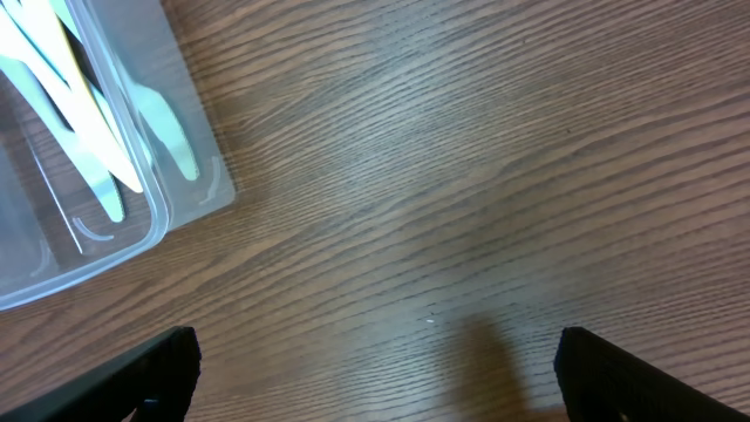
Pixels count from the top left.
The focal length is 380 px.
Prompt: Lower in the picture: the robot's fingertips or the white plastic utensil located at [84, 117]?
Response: The robot's fingertips are lower in the picture.

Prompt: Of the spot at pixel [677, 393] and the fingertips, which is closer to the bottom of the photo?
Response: The spot at pixel [677, 393] is closer to the bottom edge than the fingertips.

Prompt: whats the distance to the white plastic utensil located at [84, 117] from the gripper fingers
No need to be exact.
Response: Right now, the white plastic utensil located at [84, 117] is 32 cm from the gripper tips.

